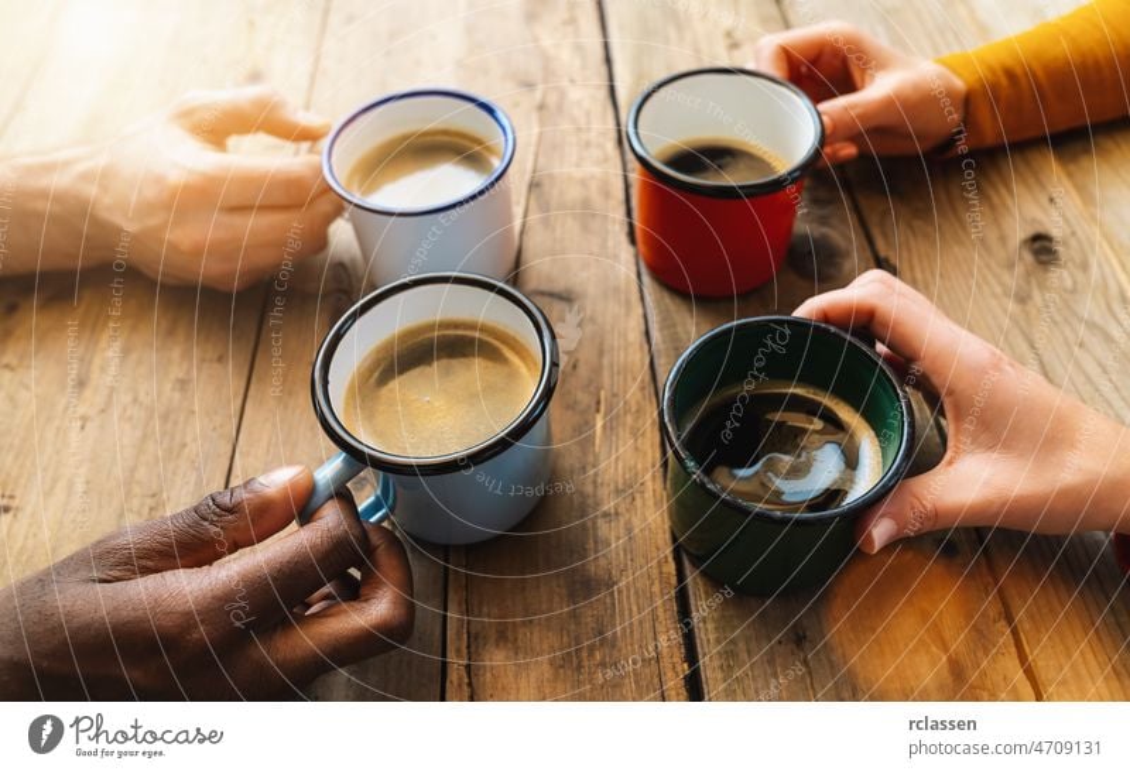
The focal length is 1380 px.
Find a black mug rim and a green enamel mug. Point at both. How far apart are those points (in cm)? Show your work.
Black mug rim: at (750, 507), depth ≈ 45.5 cm
Green enamel mug: at (747, 523), depth ≈ 46.2 cm
Gap in the image plane ≈ 0.6 cm
Depth gap = 46.2 − 45.5 = 0.7 cm
Total distance = √(gap in the image plane² + depth gap²) = √(0.6² + 0.7²) = 0.9 cm
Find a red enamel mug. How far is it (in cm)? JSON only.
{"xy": [718, 209], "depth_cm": 54.2}
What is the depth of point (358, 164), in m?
0.598
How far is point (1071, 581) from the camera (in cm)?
50.2
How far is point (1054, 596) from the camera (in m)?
0.500
